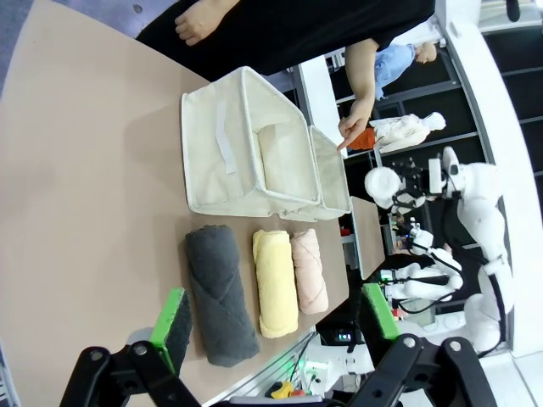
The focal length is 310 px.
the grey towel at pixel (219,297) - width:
74 mm
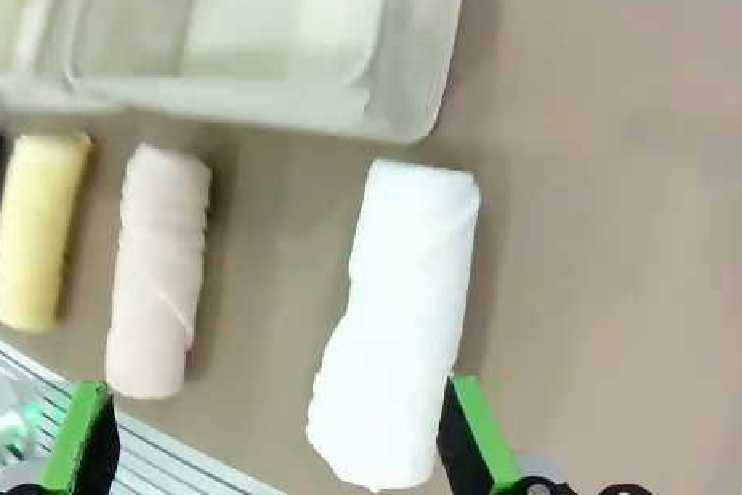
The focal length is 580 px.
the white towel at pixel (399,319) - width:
77 mm
